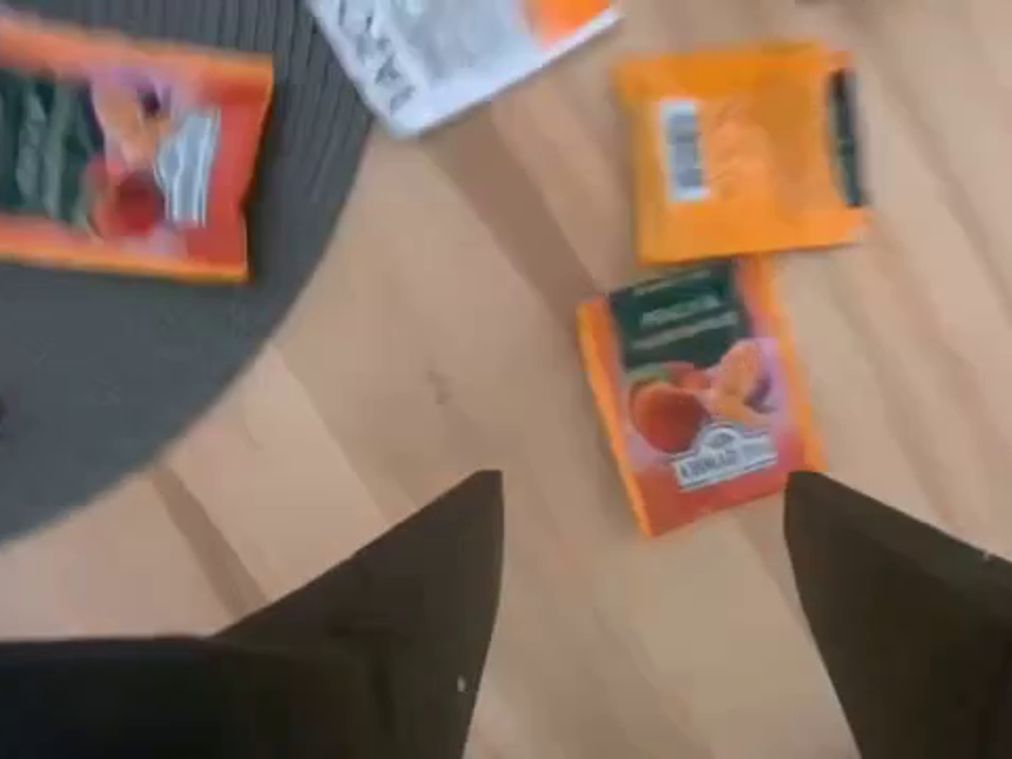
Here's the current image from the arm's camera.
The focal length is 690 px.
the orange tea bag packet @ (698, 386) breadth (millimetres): 63
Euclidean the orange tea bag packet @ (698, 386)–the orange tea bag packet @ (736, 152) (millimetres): 73
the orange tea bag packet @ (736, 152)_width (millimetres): 71
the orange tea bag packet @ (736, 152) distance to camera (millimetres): 211
